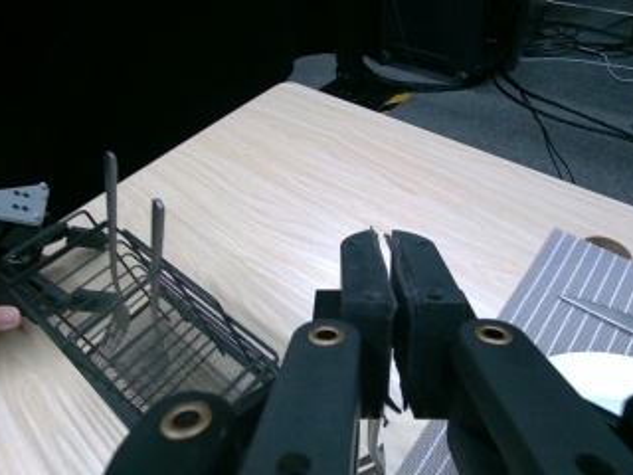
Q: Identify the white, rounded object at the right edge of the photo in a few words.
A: A white plate
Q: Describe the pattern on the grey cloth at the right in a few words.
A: Thin white stripes
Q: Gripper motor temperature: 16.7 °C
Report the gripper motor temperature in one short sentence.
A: The gripper motor temperature is 16.7 °C.
Q: Distance of pixel (74, 293) from the lens?
A: Roughly 42.6 cm.
Q: how far away is pixel (42, 187) from the camera in this shot
A: Roughly 42.1 cm.
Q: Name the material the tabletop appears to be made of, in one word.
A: Wood
Q: Which is farther out, the basket at pixel (173, 327) or pixel (155, 260)?
A: The basket at pixel (173, 327).
